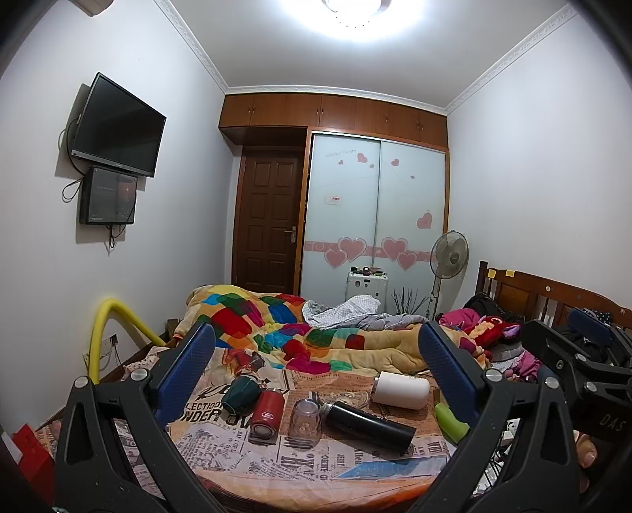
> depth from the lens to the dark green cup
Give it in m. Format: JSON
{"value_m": 0.461}
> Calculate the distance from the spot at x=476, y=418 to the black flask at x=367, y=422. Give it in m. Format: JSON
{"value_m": 0.439}
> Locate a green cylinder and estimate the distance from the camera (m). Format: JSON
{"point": [450, 422], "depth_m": 0.397}
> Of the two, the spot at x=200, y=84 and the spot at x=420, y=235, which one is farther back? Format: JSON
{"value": "spot at x=420, y=235"}
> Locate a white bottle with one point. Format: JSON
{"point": [401, 390]}
